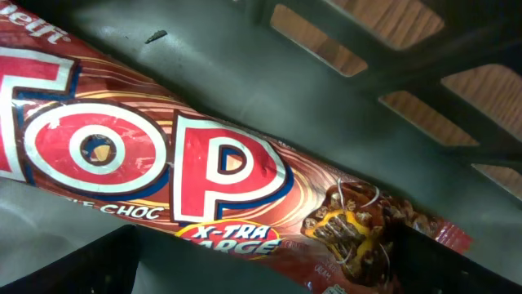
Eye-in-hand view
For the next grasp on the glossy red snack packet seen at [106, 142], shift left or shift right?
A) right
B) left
B) left
